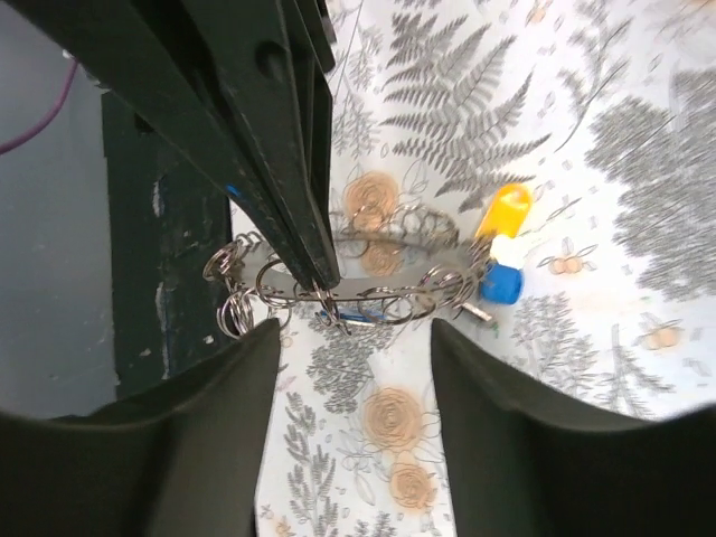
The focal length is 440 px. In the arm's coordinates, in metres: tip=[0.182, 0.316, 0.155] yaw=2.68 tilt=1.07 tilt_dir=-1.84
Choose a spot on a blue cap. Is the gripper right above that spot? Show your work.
Blue cap: at (500, 288)
Where the gripper would land: (430, 337)
Gap right in the image ≈ 0.045 m
Gap up in the image ≈ 0.028 m
Image right, in the arm's axes = (cos(yaw), sin(yaw)) = (cos(2.68), sin(2.68)) = (-0.895, 0.445)
Image up, in the arm's axes = (-sin(yaw), cos(yaw)) = (-0.445, -0.895)
Move = gap right · image right + gap up · image up = 0.045 · (-0.895, 0.445) + 0.028 · (-0.445, -0.895) = (-0.053, -0.005) m
New position = tip + move = (0.182, 0.316) + (-0.053, -0.005) = (0.129, 0.311) m
Length of the move = √((-0.053)² + (-0.005)²) = 0.053 m
Lined up (within 0.02 m)? 0.053 ≥ 0.02, so no
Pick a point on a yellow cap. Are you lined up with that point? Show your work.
Yellow cap: at (510, 206)
Where the gripper would land: (430, 337)
Gap right in the image ≈ 0.053 m
Gap up in the image ≈ 0.078 m
Image right, in the arm's axes = (cos(yaw), sin(yaw)) = (cos(2.68), sin(2.68)) = (-0.895, 0.445)
Image up, in the arm's axes = (-sin(yaw), cos(yaw)) = (-0.445, -0.895)
Move = gap right · image right + gap up · image up = 0.053 · (-0.895, 0.445) + 0.078 · (-0.445, -0.895) = (-0.082, -0.046) m
New position = tip + move = (0.182, 0.316) + (-0.082, -0.046) = (0.100, 0.270) m
Length of the move = √((-0.082)² + (-0.046)²) = 0.094 m
Lined up (within 0.02 m)? 0.094 ≥ 0.02, so no
